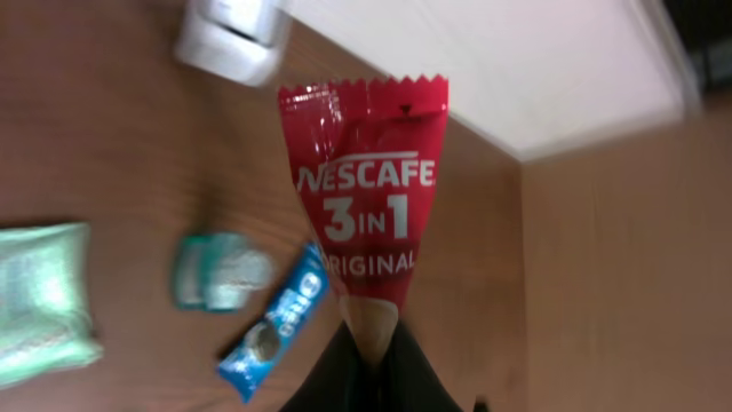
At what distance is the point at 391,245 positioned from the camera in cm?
7.6

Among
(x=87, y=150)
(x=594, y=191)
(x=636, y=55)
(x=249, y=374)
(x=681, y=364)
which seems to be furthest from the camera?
(x=594, y=191)

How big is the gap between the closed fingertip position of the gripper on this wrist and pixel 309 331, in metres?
0.440

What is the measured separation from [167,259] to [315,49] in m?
0.380

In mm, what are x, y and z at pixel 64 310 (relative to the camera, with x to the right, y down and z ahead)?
(-270, 92, 327)

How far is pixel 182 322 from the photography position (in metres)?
0.405

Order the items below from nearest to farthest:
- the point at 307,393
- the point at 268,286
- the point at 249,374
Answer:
the point at 307,393 → the point at 249,374 → the point at 268,286

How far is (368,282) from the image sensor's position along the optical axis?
0.076 meters

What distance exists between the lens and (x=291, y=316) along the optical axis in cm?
46.8

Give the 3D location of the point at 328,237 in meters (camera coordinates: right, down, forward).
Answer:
(-0.008, 0.006, 0.078)

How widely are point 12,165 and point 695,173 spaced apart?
3.292 ft

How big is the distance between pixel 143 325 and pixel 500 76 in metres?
0.661

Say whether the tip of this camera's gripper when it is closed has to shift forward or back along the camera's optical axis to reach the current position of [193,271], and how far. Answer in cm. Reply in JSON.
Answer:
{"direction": "forward", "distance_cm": 29.8}

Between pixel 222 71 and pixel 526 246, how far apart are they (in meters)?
0.784

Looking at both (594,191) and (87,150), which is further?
(594,191)

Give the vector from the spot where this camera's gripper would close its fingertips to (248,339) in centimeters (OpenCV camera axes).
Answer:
(-13.8, 12.0, 33.5)

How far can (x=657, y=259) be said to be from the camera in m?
0.710

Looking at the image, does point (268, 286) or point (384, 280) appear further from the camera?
point (268, 286)

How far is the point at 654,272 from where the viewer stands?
0.709 meters

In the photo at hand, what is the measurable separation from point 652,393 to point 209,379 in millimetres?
767

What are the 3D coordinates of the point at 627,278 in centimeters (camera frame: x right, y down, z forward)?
(52.3, 14.5, 74.2)

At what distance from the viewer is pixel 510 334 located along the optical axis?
0.852 m

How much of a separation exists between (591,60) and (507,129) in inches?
10.12

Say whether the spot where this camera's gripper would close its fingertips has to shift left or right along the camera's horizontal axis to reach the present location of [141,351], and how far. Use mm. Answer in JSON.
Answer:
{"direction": "left", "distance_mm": 231}

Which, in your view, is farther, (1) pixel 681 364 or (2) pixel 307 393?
(1) pixel 681 364

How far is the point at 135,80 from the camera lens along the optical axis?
0.407 meters

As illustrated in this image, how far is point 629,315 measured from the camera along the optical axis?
2.391 feet
